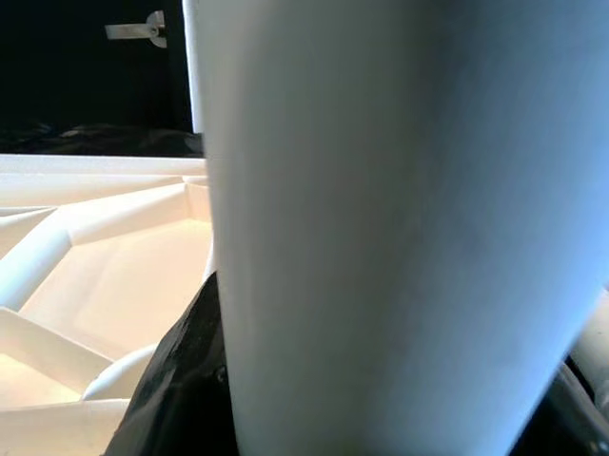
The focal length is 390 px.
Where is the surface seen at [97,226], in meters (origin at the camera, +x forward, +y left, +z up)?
(0.296, 0.161, -0.003)

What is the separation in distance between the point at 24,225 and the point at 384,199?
32.2 cm

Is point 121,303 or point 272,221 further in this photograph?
point 121,303

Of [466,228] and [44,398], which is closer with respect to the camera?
[466,228]

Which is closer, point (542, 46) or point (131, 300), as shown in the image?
point (542, 46)

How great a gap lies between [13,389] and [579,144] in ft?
0.683

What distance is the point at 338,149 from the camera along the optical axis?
4.7cm

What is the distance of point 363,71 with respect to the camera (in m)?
0.044

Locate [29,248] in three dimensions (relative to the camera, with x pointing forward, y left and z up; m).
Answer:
(0.261, 0.189, -0.018)

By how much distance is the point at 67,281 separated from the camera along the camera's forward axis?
9.48 inches

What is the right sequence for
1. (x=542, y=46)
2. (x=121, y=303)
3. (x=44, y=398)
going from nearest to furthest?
(x=542, y=46) < (x=44, y=398) < (x=121, y=303)

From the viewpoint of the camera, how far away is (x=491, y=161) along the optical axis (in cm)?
4.6

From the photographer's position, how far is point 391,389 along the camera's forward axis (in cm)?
5.8

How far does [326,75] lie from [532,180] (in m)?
0.028

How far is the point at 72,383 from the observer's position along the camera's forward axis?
167 millimetres

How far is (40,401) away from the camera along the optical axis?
155 millimetres

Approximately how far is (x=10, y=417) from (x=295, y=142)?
0.550 feet

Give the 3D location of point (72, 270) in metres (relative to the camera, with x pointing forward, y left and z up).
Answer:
(0.252, 0.154, -0.032)

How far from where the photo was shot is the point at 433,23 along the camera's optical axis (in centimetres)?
4.1

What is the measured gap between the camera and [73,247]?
0.916 ft

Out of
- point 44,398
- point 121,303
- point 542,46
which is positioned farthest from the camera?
point 121,303
